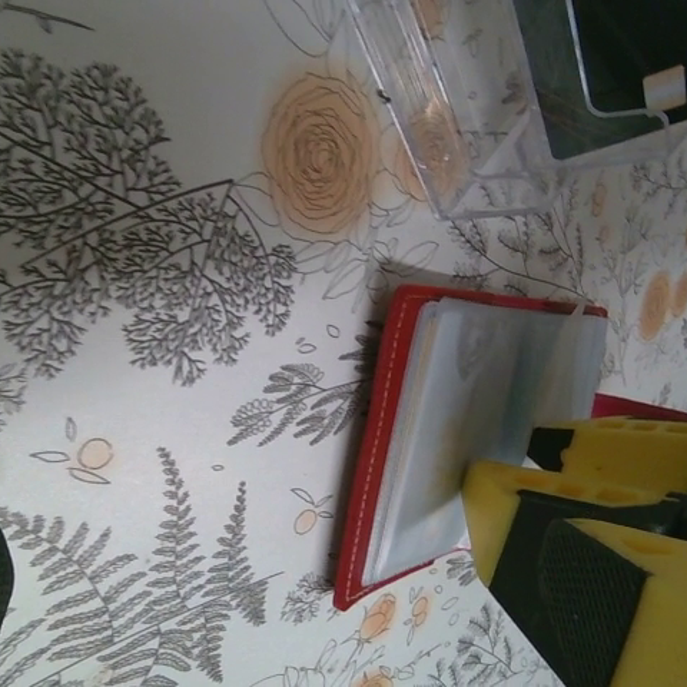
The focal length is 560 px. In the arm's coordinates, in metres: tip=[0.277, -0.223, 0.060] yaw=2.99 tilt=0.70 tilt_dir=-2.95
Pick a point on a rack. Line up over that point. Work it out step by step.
Rack: at (445, 100)
Spot straight below the gripper: (149, 458)
Error right in the picture ~ 0.100 m
Error up in the picture ~ 0.086 m
Picture right, in the arm's axes = (cos(yaw), sin(yaw)) = (cos(2.99), sin(2.99)) = (-0.989, 0.151)
Picture up, in the arm's axes = (-sin(yaw), cos(yaw)) = (-0.151, -0.989)
Move = error right * picture right + error up * picture up = 0.100 * (-0.989, 0.151) + 0.086 * (-0.151, -0.989) = (-0.112, -0.070) m
New position = tip + move = (0.277, -0.223) + (-0.112, -0.070) = (0.165, -0.293) m
Length of the move = sqrt((-0.112)**2 + (-0.070)**2) = 0.132 m
Lined up already (within 0.02 m)? 0.132 >= 0.02, so no
